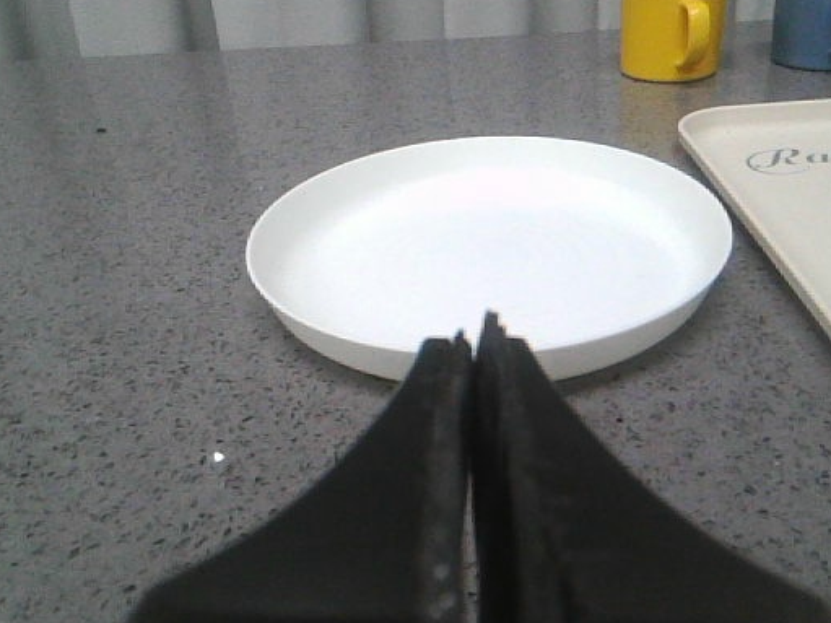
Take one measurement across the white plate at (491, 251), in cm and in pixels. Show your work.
Physical span ≈ 17.4 cm
Edges: (246, 258), (729, 258)
Apparent span = 729 - 246 = 483 px
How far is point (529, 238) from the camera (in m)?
0.346
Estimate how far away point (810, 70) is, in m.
0.566
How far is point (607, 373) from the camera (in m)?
0.255
